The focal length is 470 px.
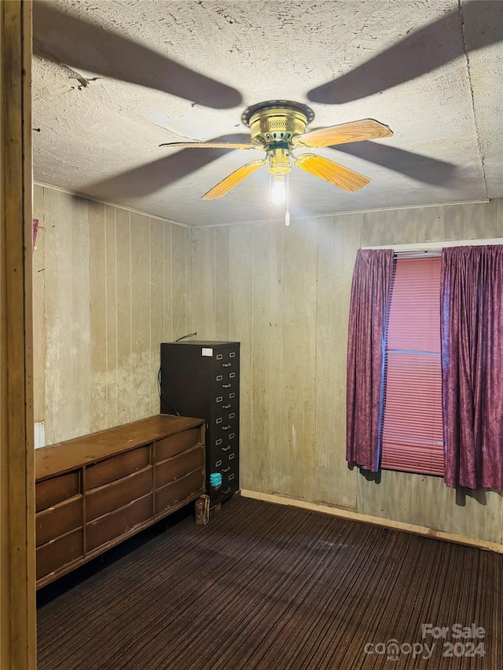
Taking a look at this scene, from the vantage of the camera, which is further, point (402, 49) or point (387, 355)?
point (387, 355)

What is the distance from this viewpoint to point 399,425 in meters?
3.39

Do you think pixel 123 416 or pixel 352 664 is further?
pixel 123 416

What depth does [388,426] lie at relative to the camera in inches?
135

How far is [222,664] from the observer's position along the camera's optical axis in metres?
2.09

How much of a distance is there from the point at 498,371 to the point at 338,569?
1608 millimetres

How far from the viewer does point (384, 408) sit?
11.3ft

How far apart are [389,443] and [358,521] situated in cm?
65

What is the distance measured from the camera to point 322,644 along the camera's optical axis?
2227mm

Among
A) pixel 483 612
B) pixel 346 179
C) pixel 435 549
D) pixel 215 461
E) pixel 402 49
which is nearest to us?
pixel 402 49

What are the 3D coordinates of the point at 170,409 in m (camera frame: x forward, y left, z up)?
(3.81, 0.66, -0.61)

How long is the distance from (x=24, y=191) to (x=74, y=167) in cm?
208

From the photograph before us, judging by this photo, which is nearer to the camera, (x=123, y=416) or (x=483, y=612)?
(x=483, y=612)

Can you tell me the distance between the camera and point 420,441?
333cm

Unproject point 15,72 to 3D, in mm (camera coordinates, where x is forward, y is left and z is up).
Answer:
(638, 323, 359)

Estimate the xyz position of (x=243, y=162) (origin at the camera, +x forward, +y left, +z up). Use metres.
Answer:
(2.34, 0.04, 0.87)

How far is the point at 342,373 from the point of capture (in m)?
3.59

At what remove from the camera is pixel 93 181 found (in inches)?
109

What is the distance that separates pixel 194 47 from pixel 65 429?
2.47 m

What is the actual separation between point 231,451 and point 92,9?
3.26 meters

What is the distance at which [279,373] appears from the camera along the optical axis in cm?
385

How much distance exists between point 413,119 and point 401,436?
89.5 inches

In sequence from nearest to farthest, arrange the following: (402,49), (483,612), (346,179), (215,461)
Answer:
(402,49) → (346,179) → (483,612) → (215,461)
